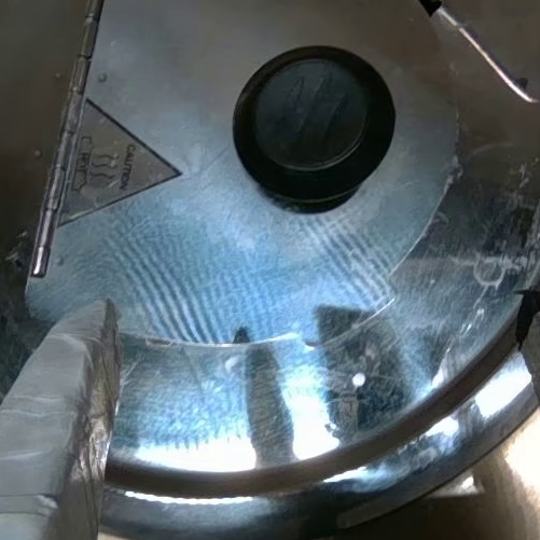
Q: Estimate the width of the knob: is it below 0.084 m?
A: yes
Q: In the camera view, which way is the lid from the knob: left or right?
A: left
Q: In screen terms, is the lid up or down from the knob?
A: down
